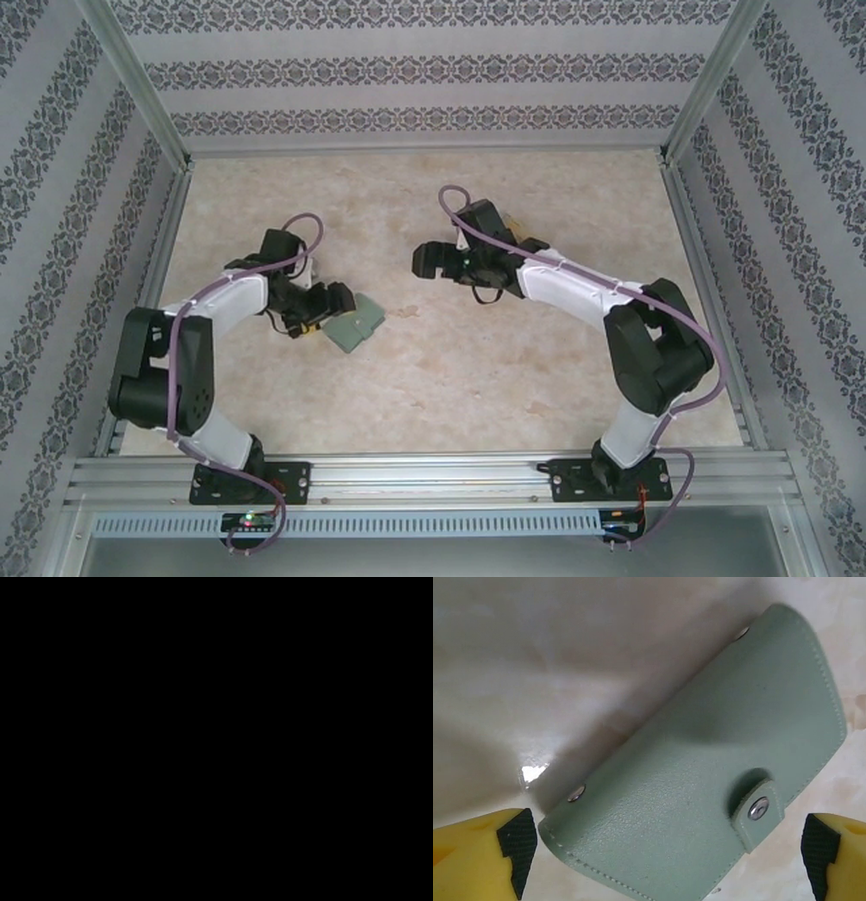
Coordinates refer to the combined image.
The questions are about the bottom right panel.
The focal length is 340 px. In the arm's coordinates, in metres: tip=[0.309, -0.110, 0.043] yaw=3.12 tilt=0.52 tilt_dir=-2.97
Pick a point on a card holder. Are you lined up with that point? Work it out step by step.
Card holder: at (706, 788)
Where the gripper would land: (650, 805)
Offset right in the image ≈ 0.021 m
Offset up in the image ≈ -0.001 m
Image right, in the arm's axes = (cos(yaw), sin(yaw)) = (cos(3.12), sin(3.12)) = (-1.000, 0.022)
Image up, in the arm's axes = (-sin(yaw), cos(yaw)) = (-0.022, -1.000)
Move = offset right × image right + offset up × image up = 0.021 × (-1.000, 0.022) + (-0.001) × (-0.022, -1.000) = (-0.021, 0.001) m
Target = tip + move = (0.309, -0.110) + (-0.021, 0.001) = (0.288, -0.109) m
Distance to move = √((-0.021)² + 0.001²) = 0.021 m
Lined up (within 0.02 m)? 0.021 ≥ 0.02, so no
